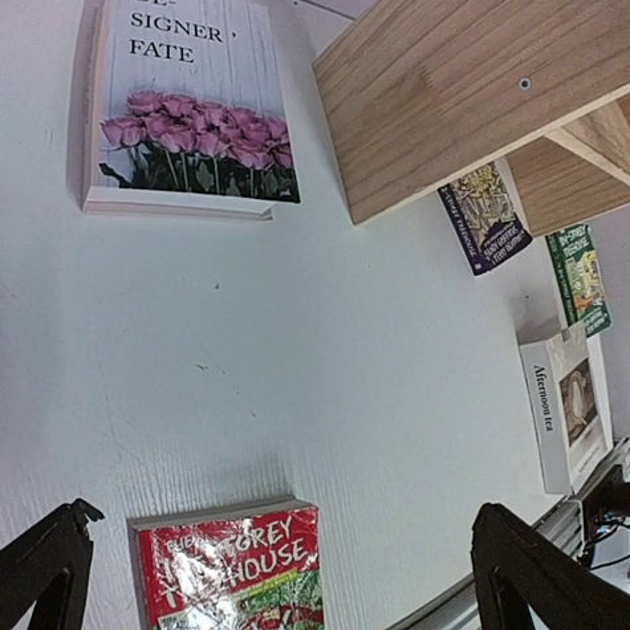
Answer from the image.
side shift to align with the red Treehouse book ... 36 mm to the left
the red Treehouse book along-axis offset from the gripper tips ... 105 mm
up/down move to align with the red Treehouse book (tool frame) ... 192 mm down
